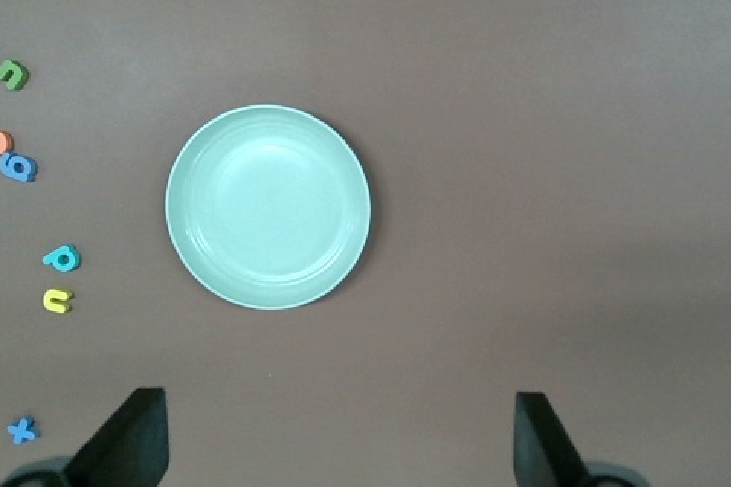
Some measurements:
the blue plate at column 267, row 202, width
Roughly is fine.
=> 8 in.
